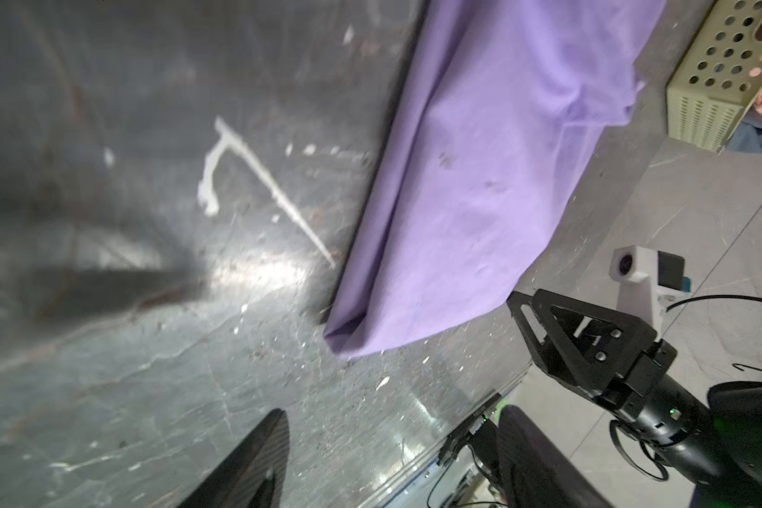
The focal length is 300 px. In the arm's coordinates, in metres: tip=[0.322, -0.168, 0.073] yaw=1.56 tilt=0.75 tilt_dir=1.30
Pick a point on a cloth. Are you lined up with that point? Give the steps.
Cloth: at (521, 79)
Spot straight below the gripper: (294, 311)
Error right in the image ≈ 0.102 m
Error up in the image ≈ 0.078 m
Image right, in the arm's axes = (cos(yaw), sin(yaw)) = (cos(1.56), sin(1.56)) = (0.011, 1.000)
Image up, in the arm's axes = (-sin(yaw), cos(yaw)) = (-1.000, 0.011)
Move = error right * image right + error up * image up = 0.102 * (0.011, 1.000) + 0.078 * (-1.000, 0.011) = (-0.077, 0.103) m
Target = tip + move = (0.322, -0.168) + (-0.077, 0.103) = (0.245, -0.065) m
Length of the move = sqrt((-0.077)^2 + 0.103^2) = 0.129 m
Lined up (within 0.02 m)? 0.129 >= 0.02, so no
